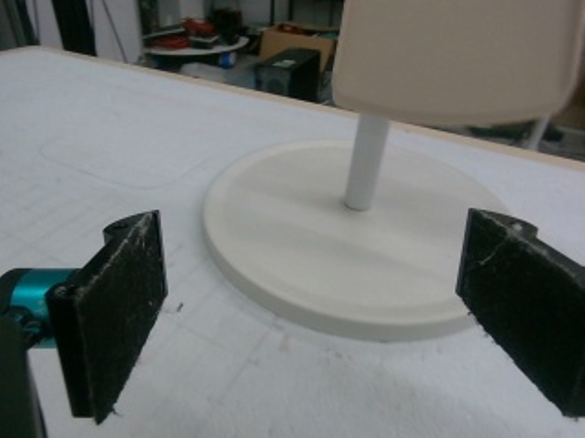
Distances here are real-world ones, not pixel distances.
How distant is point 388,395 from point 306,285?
6.3cm

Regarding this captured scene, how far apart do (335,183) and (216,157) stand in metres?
0.110

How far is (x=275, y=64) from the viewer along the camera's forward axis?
1685 millimetres

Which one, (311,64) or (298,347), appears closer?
(298,347)

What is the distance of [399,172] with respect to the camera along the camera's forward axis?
0.310 meters

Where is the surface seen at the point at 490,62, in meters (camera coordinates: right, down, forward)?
(0.099, -0.079, 0.205)

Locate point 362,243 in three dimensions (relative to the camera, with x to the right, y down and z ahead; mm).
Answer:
(41, 14, 235)

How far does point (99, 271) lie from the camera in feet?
0.224

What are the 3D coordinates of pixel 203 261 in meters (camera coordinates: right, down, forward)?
(-0.052, 0.025, 0.230)

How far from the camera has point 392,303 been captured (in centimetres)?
19.7

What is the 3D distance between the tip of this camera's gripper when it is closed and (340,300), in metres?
0.093

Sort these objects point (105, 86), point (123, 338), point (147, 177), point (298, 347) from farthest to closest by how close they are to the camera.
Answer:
point (105, 86) → point (147, 177) → point (298, 347) → point (123, 338)

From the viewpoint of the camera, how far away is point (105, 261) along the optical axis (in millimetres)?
71

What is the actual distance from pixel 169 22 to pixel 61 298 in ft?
11.092

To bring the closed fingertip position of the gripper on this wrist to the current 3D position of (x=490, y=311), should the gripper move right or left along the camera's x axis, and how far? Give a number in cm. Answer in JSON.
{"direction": "right", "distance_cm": 4.2}

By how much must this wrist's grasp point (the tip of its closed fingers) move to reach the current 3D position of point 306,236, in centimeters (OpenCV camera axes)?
(0.5, 0.2, 12.4)

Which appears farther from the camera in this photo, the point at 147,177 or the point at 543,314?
the point at 147,177

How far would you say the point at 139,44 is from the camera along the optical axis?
2.641 m

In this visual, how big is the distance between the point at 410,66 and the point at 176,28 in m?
3.099

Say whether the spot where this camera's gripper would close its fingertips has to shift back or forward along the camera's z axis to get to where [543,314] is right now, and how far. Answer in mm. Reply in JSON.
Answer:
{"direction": "back", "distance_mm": 38}

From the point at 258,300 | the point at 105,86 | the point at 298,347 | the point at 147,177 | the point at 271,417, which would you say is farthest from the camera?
the point at 105,86

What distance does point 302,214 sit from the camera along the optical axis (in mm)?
256

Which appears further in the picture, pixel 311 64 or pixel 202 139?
pixel 311 64

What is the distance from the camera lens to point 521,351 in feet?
0.265

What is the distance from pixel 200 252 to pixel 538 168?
0.979 feet

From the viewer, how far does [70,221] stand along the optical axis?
253mm

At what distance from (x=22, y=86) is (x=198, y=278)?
16.65 inches
